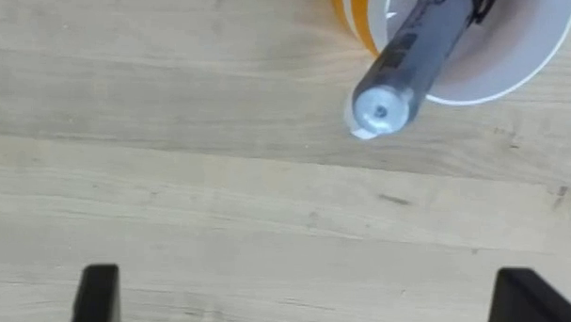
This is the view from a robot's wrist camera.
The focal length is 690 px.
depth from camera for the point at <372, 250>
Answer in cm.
Around 39.9 cm.
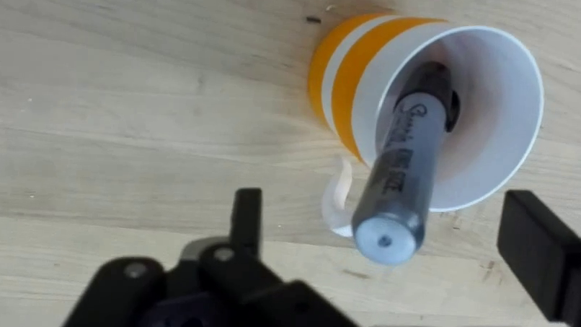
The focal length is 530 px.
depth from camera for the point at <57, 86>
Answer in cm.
Around 22.7 cm.
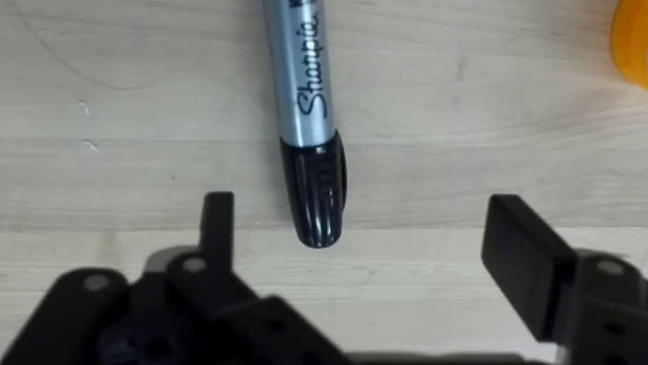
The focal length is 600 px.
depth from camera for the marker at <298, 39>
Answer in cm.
Around 20.8 cm.
